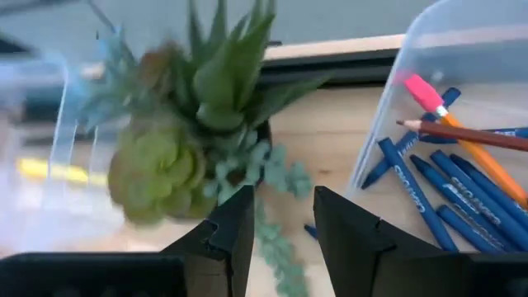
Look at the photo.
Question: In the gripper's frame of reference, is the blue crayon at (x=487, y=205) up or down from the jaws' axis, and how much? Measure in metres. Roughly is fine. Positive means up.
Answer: -0.03

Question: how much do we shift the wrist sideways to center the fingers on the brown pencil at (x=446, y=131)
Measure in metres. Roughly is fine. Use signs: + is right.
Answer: +0.10

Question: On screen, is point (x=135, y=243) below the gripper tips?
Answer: yes

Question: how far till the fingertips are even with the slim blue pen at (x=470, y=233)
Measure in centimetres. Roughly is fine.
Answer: 4

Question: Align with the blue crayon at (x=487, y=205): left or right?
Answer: right

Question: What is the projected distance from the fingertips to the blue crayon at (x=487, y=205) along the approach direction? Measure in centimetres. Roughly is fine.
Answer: 4

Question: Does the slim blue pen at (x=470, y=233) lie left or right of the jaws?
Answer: right

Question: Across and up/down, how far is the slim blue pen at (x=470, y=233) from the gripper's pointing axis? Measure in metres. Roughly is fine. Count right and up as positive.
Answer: (+0.12, -0.05)

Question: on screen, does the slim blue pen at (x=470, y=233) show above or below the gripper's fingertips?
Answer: below

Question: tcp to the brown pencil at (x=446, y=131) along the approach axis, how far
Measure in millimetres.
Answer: 51

